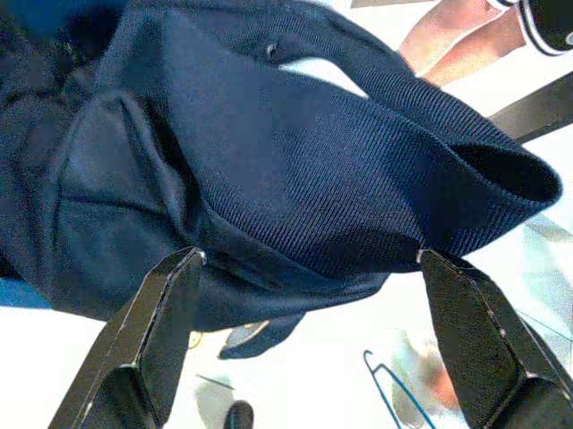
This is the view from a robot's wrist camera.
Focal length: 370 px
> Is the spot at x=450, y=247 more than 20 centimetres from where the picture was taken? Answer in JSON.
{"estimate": false}
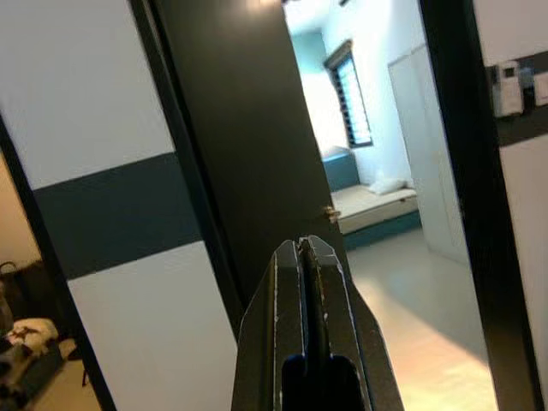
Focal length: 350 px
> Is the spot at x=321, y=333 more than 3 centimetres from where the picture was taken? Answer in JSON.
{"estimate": true}
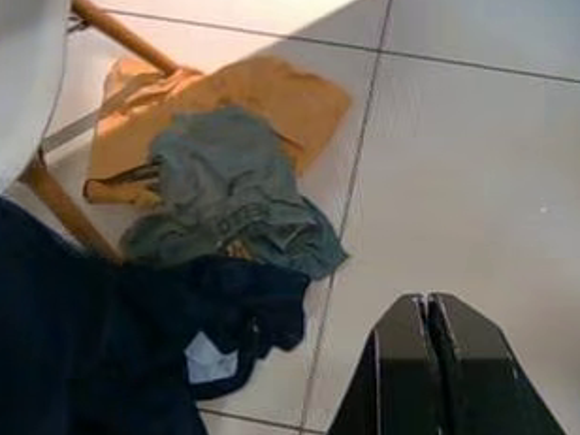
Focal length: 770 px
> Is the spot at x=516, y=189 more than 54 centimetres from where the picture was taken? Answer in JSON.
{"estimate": true}
